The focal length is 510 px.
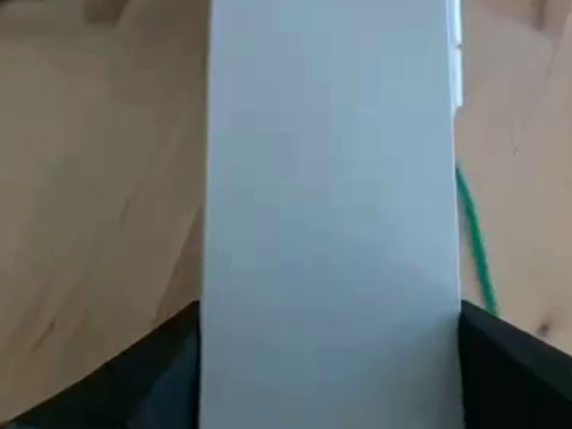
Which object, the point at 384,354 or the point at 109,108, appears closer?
the point at 384,354

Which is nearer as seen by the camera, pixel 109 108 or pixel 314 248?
pixel 314 248

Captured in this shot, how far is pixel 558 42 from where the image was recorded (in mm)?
166

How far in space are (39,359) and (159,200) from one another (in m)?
0.055

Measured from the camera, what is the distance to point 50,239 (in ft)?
0.470

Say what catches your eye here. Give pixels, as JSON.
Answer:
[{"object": "green wire", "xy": [480, 269]}]

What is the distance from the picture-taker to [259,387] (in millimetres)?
86

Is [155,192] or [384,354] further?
[155,192]

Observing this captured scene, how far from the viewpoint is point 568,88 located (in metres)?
0.164

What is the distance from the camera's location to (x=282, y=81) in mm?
100

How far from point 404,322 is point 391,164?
3.0cm

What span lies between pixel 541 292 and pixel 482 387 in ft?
0.274

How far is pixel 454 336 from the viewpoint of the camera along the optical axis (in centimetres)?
9.3

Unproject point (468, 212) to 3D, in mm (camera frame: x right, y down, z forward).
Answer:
(56, 0, 155)

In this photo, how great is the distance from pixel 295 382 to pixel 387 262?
2.7 cm

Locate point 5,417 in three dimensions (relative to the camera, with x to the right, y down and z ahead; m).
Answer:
(-0.077, 0.056, 0.135)

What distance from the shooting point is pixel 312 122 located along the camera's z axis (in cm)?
9.8

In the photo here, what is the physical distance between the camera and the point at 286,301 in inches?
3.53
